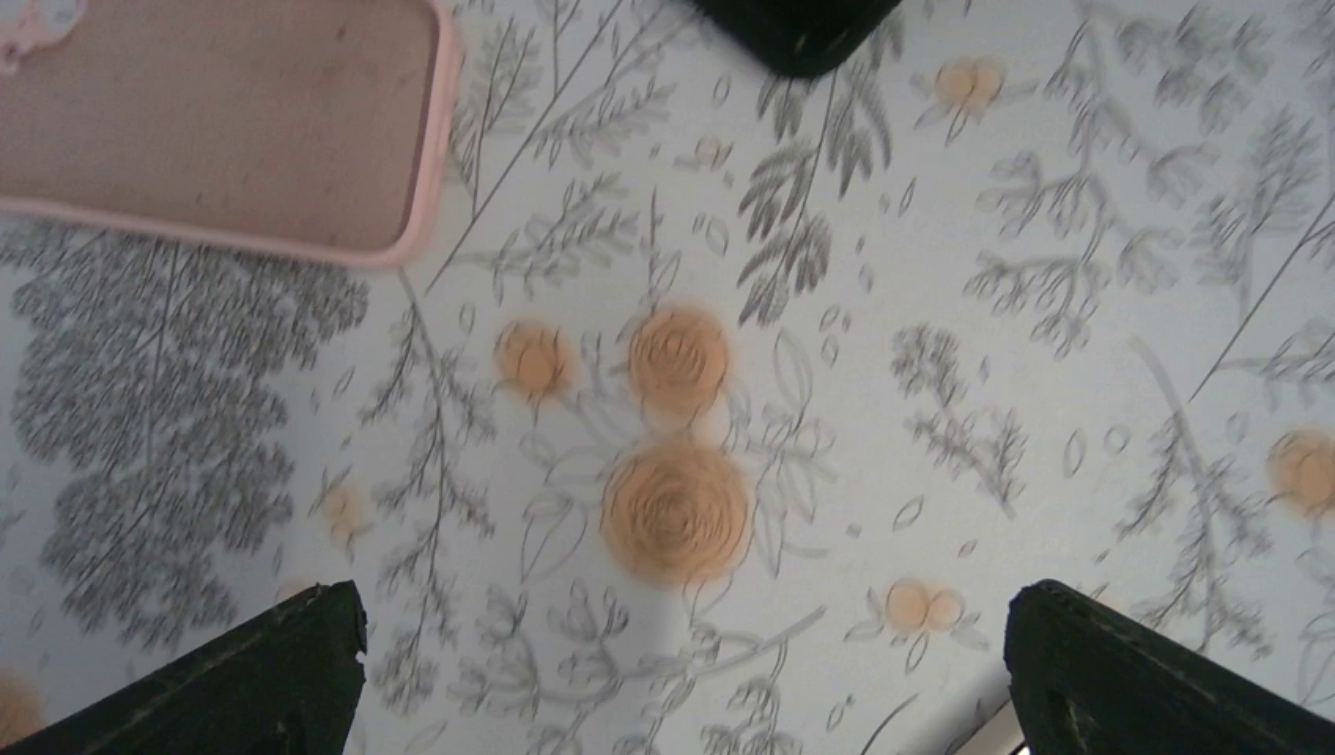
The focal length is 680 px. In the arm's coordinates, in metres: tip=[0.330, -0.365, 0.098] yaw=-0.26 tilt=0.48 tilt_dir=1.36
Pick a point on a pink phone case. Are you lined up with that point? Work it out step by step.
Pink phone case: at (219, 121)
Spot straight below the gripper: (692, 519)
Gap right in the image ≈ -0.127 m
Gap up in the image ≈ 0.109 m
Image right, in the arm's axes = (cos(yaw), sin(yaw)) = (cos(-0.26), sin(-0.26)) = (0.966, -0.257)
Image up, in the arm's axes = (-sin(yaw), cos(yaw)) = (0.257, 0.966)
Move = gap right · image right + gap up · image up = -0.127 · (0.966, -0.257) + 0.109 · (0.257, 0.966) = (-0.095, 0.138) m
Target = tip + move = (0.330, -0.365) + (-0.095, 0.138) = (0.235, -0.227) m
Distance to move = √((-0.095)² + 0.138²) = 0.168 m
Lined up (within 0.02 m)? 0.168 ≥ 0.02, so no
